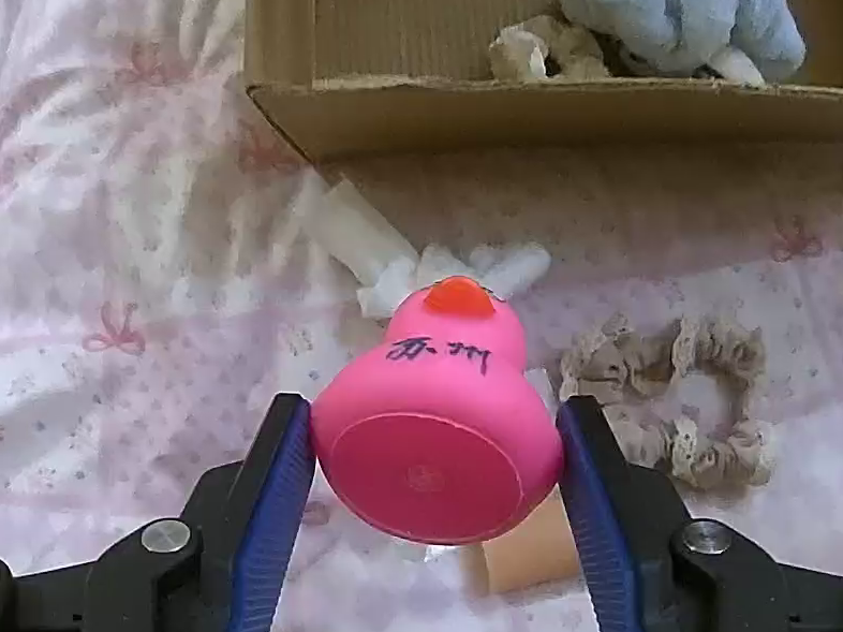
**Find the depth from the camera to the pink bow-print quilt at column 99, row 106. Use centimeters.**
Approximately 25.7 cm

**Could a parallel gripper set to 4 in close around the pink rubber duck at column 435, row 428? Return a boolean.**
True

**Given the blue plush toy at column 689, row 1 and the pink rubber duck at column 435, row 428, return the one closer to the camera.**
The pink rubber duck

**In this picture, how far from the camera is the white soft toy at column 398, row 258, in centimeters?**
Approximately 20.5 cm

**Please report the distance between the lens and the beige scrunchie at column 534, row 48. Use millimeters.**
Approximately 217 mm

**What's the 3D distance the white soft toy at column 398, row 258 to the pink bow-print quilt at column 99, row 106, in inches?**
Approximately 6.2 in

